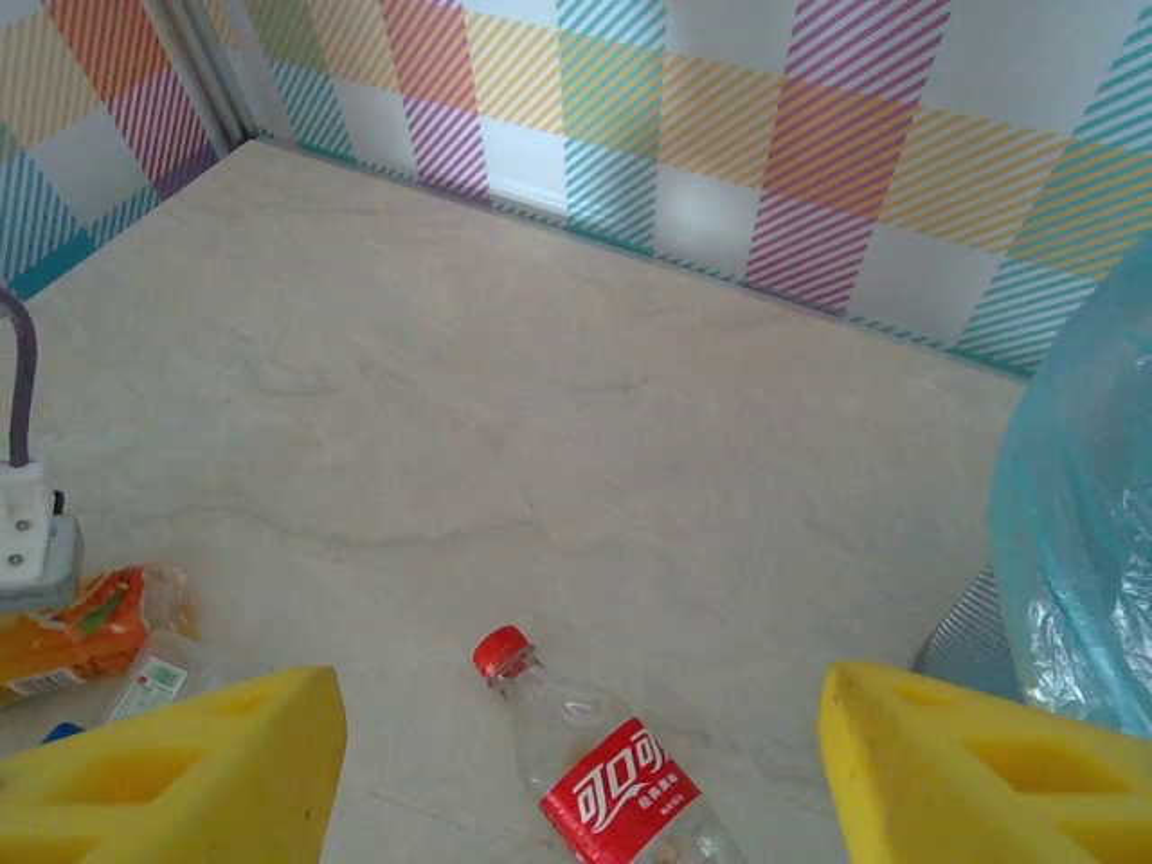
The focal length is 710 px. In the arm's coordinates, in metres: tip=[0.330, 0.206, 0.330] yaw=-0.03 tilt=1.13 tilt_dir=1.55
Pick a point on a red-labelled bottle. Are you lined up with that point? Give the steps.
Red-labelled bottle: at (609, 787)
Spot straight below the gripper: below the picture
Gap right in the picture ≈ 0.009 m
Gap up in the picture ≈ 0.042 m
Picture right, in the arm's axes = (cos(yaw), sin(yaw)) = (cos(-0.03), sin(-0.03)) = (1.000, -0.030)
Picture up, in the arm's axes = (-sin(yaw), cos(yaw)) = (0.030, 1.000)
Move = gap right × picture right + gap up × picture up = 0.009 × (1.000, -0.030) + 0.042 × (0.030, 1.000) = (0.010, 0.042) m
Goal = tip + move = (0.330, 0.206) + (0.010, 0.042) = (0.340, 0.248) m
Distance to move = √(0.010² + 0.042²) = 0.043 m
Lined up (within 0.02 m)? 0.043 ≥ 0.02, so no
